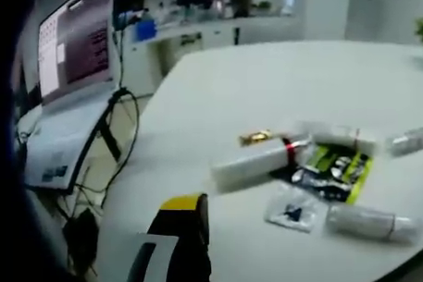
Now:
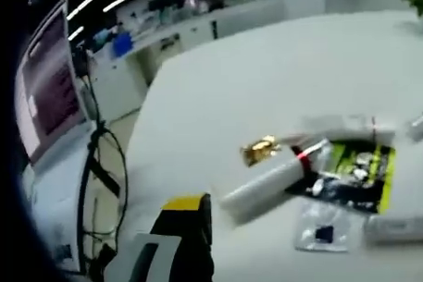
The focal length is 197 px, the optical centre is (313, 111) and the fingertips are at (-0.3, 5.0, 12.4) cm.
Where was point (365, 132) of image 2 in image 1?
[348, 140]
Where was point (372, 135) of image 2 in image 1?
[354, 143]
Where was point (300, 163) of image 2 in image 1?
[286, 152]
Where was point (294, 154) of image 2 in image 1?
[283, 144]
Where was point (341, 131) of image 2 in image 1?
[327, 136]
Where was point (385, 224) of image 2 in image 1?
[348, 215]
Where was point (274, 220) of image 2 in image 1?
[254, 195]
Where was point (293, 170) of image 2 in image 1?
[279, 157]
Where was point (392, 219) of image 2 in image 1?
[356, 213]
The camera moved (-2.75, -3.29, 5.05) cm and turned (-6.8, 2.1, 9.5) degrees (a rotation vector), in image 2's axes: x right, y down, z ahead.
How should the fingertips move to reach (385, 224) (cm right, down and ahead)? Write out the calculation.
Match in image 1: (348, 215)
Lens distortion: too large to triangulate
Depth by eye ≈ 17.4 cm
Right of the camera ≈ 7.7 cm
Down from the camera ≈ 12.0 cm
From the fingertips = (right, down, depth) − fingertips = (7.7, 12.0, 17.4) − (-0.3, 5.0, 12.4) = (8.0, 7.0, 5.0) cm
Between the fingers? no
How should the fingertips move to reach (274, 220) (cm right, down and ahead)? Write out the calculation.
Match in image 1: (254, 195)
Lens distortion: too large to triangulate
Depth by eye ≈ 21.4 cm
Right of the camera ≈ -4.8 cm
Down from the camera ≈ 13.6 cm
From the fingertips = (right, down, depth) − fingertips = (-4.8, 13.6, 21.4) − (-0.3, 5.0, 12.4) = (-4.5, 8.6, 9.0) cm
Between the fingers? no
